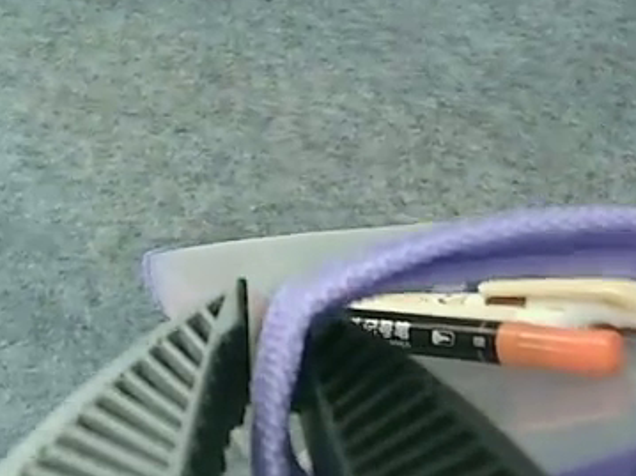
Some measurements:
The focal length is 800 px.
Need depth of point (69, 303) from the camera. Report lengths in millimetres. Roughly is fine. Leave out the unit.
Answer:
309
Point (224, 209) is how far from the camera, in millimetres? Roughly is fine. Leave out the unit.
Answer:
339
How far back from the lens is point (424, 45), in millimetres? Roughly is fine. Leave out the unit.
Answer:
404
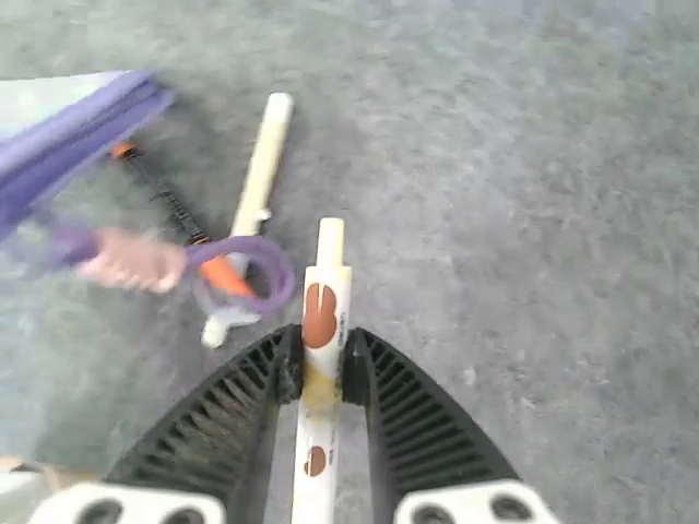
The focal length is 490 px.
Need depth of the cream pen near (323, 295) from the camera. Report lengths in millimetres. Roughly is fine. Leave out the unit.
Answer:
130
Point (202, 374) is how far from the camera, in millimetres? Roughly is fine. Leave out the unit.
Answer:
272
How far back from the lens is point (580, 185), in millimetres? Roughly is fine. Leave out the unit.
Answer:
256
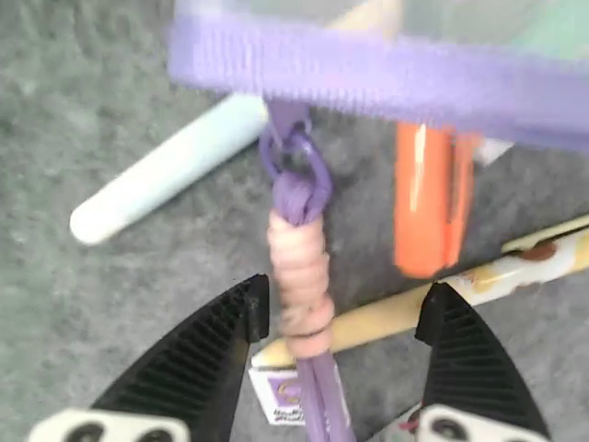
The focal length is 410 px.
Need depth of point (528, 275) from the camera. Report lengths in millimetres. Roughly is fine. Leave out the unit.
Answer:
125
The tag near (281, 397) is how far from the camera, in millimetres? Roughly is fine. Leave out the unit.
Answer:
144
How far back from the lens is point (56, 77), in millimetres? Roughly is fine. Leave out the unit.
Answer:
110
